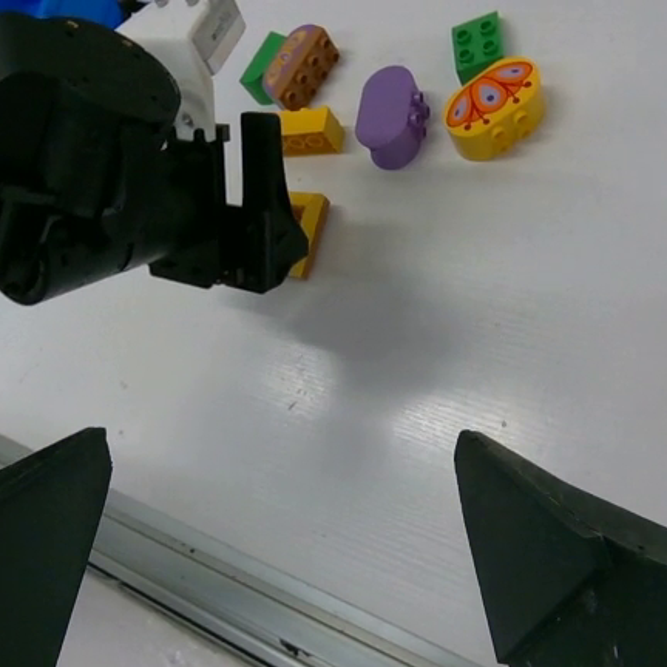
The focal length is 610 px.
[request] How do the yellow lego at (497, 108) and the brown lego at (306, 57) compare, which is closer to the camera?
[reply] The yellow lego
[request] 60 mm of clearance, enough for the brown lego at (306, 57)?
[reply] Yes
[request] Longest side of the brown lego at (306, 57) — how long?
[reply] Roughly 6.4 cm
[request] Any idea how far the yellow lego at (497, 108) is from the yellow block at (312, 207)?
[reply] Roughly 14.0 cm
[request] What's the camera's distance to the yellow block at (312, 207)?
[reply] Roughly 44.3 cm
